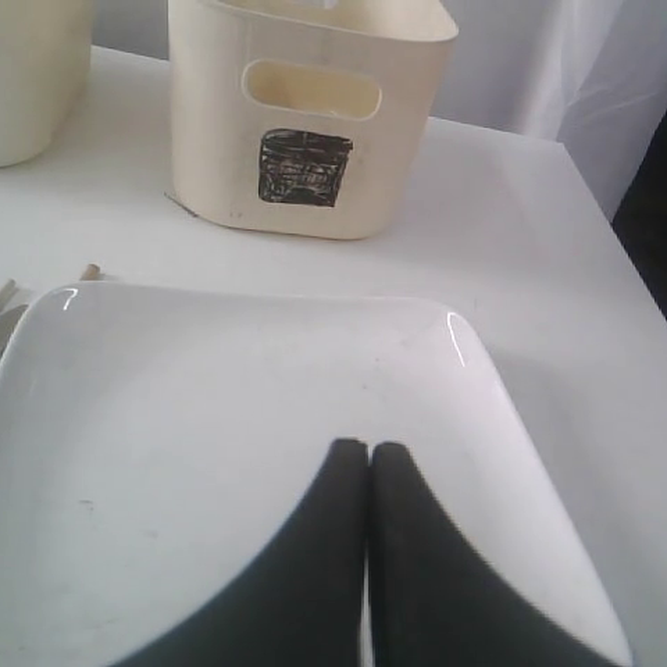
finger-to-large white plate at (x=206, y=405) gap ... 9.4 in.
